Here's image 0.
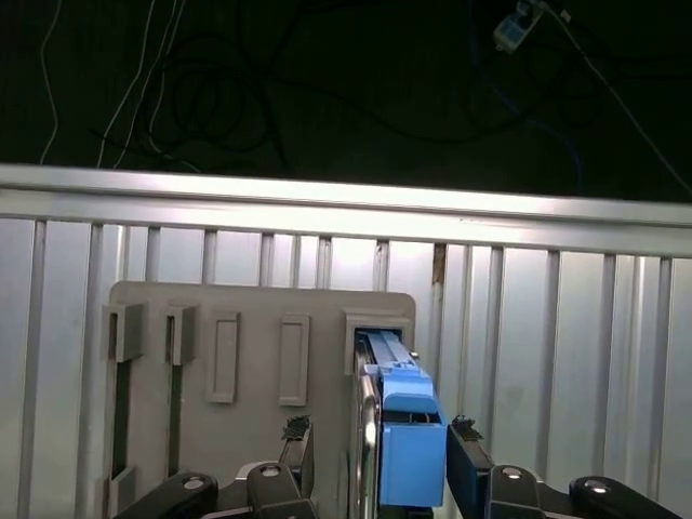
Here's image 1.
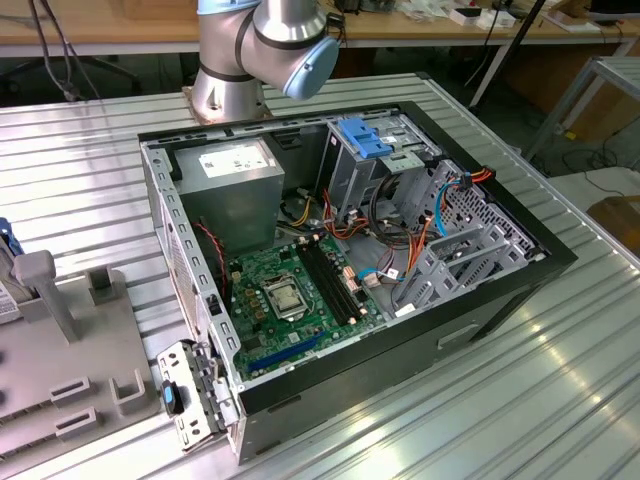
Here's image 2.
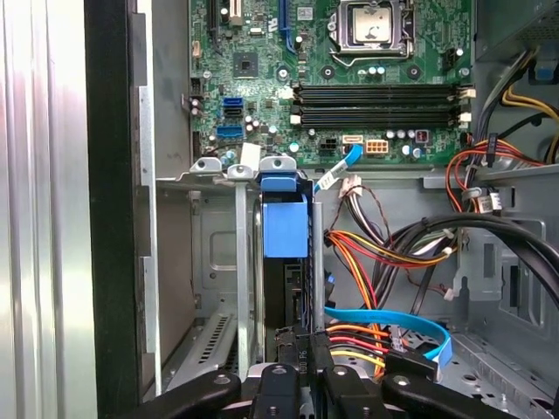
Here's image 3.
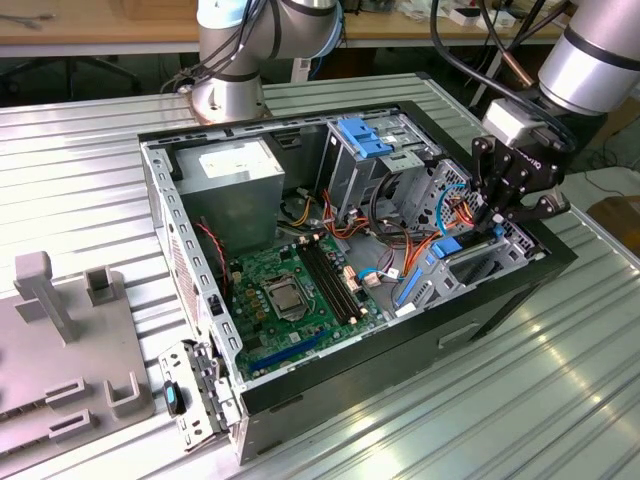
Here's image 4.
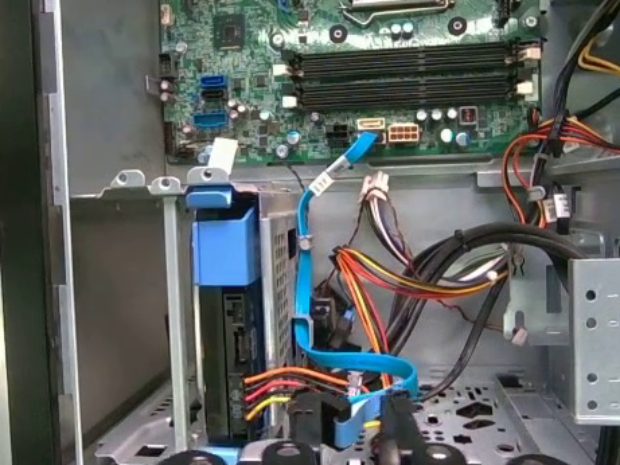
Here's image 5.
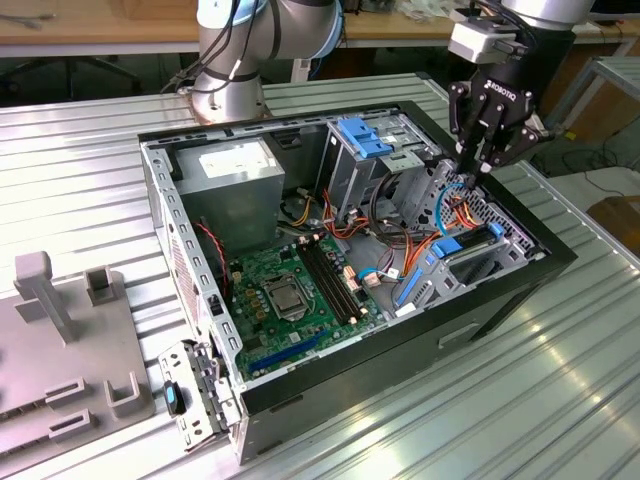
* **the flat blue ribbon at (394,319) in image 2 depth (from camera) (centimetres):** 21.0
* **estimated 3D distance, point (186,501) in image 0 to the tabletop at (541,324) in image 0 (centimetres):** 26.5
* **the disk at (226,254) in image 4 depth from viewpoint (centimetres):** 21.6
